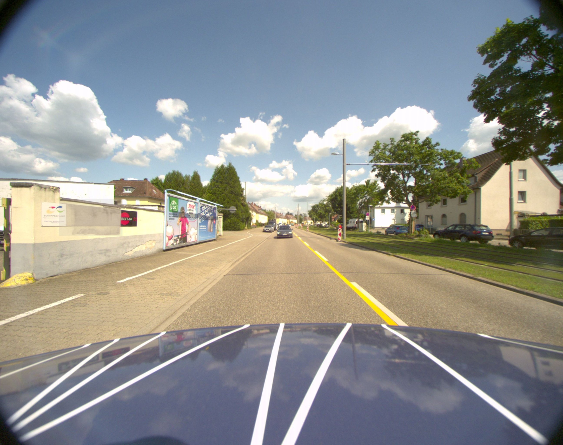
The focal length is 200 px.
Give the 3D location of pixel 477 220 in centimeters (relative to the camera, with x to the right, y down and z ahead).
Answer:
(2670, -59, 2710)

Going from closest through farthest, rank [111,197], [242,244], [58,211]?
[58,211]
[242,244]
[111,197]

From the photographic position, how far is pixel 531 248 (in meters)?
12.4

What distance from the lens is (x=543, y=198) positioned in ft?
87.0

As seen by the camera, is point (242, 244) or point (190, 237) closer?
point (190, 237)

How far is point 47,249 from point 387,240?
71.6 feet

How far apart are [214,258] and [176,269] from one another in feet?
7.65

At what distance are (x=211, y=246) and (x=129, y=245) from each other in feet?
20.5

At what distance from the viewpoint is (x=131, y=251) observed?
7764 mm

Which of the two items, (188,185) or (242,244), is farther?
(188,185)

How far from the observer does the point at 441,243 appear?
16.6 meters

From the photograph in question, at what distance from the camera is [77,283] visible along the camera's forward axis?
517 cm

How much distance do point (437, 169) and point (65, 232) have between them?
30344mm

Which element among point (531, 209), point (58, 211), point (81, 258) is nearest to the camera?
point (58, 211)

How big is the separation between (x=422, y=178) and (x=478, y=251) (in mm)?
11330

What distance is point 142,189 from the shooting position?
39249mm

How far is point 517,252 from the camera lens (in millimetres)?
11340

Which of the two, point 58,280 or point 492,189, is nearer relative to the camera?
point 58,280

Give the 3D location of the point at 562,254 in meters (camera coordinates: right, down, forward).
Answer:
(14.48, 1.54, 10.21)

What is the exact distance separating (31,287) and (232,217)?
33.6 meters

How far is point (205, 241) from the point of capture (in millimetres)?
14798

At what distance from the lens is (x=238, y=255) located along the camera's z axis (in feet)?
33.5

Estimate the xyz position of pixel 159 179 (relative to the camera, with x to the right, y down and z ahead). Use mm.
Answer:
(-31796, -11642, 51067)
